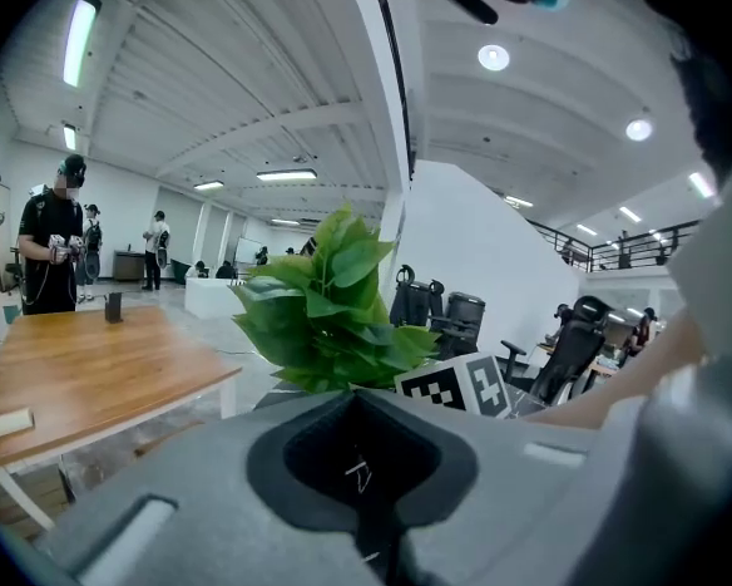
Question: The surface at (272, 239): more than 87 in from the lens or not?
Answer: Yep

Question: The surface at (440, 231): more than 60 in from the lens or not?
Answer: Yep

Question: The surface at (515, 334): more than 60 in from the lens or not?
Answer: Yep

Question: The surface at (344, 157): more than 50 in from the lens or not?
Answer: Yep

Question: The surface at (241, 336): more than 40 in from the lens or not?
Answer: Yep

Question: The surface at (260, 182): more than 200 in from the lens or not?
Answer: Nope

